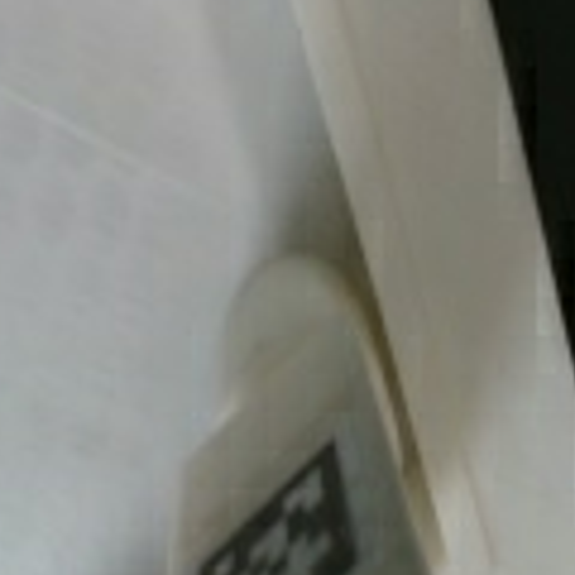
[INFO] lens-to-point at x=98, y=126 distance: 14.4 centimeters
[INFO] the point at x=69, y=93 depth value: 14.2 centimeters
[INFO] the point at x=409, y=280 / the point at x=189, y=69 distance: 4.8 centimeters
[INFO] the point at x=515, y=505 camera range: 13.1 centimeters
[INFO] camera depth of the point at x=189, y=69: 14.2 centimeters
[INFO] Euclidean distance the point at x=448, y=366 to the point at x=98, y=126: 6.9 centimeters
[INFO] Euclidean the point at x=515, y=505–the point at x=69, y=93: 9.1 centimeters
